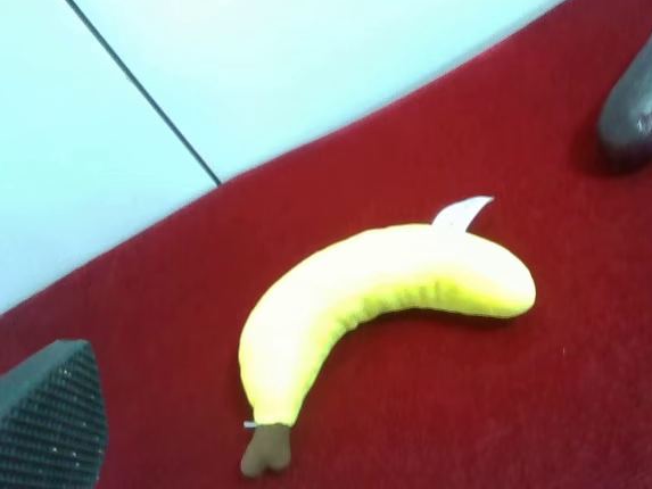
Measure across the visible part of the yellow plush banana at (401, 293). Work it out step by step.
Physical size ≈ 15.4 cm
Edges: (245, 394), (486, 239)
Size in pixels = √((486 - 245)² + (394 - 239)²) = 287 px
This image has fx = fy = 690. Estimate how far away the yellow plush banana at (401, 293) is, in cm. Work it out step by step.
Depth = focal length · physical size / size in pixels = 690 · 15.4 / 287 = 37.0 cm
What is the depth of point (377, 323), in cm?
40.4
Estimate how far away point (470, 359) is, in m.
0.372
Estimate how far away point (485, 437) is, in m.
0.347
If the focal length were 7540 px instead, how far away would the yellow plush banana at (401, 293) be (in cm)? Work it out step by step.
Depth = focal length · physical size / size in pixels = 7540 · 15.4 / 287 = 404.6 cm
